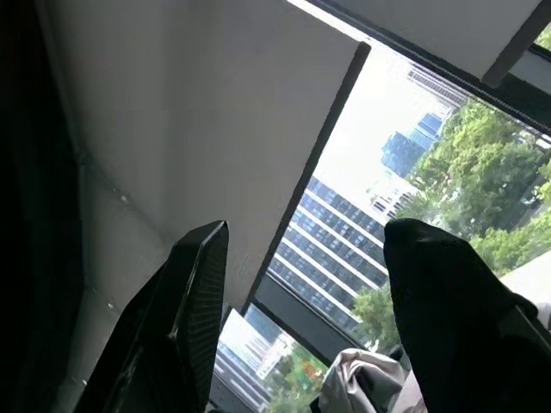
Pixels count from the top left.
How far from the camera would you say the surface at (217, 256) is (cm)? approximately 8.9 cm
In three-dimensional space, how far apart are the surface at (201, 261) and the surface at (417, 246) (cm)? approximately 5.0 cm
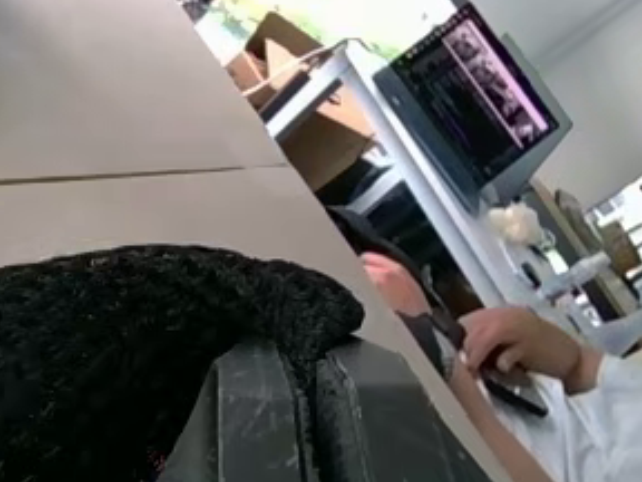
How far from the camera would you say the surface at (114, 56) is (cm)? approximately 48.1 cm
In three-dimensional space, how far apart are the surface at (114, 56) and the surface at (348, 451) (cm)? approximately 44.4 cm
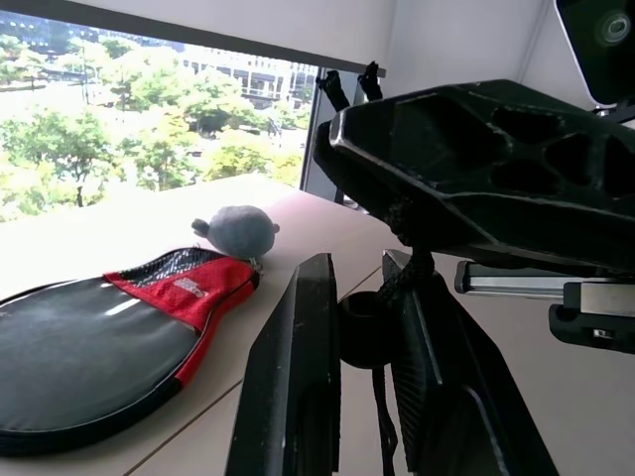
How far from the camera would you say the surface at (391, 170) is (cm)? approximately 6.2 cm
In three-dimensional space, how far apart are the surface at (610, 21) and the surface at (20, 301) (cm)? approximately 41.2 cm
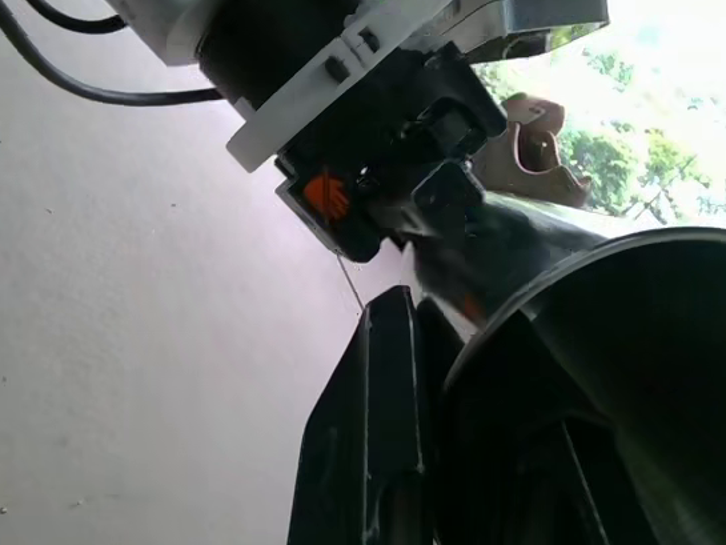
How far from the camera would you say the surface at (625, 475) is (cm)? approximately 5.8 cm
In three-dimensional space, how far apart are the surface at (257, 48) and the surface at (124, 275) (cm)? approximately 18.5 cm
